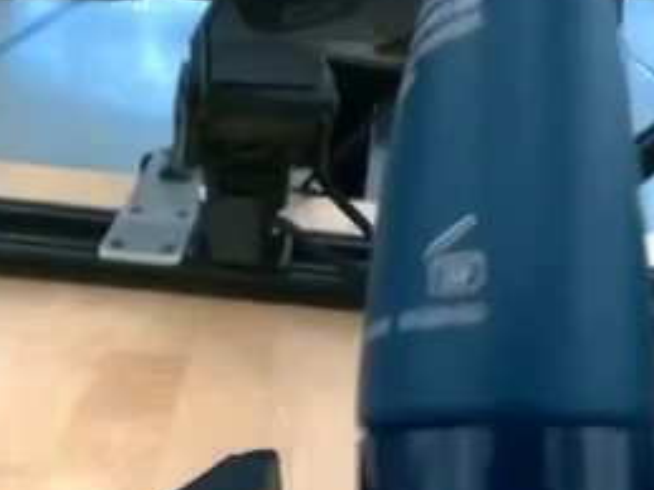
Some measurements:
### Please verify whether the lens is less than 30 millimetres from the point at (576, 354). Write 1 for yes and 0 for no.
0

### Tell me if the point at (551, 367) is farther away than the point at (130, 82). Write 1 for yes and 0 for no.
0

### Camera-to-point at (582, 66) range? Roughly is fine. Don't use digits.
Eighty-two millimetres.

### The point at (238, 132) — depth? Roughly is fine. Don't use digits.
Four hundred eighty-two millimetres.

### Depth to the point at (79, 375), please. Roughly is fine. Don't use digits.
Four hundred thirty-one millimetres.

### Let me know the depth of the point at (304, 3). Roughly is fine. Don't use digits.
One hundred fifty-nine millimetres.

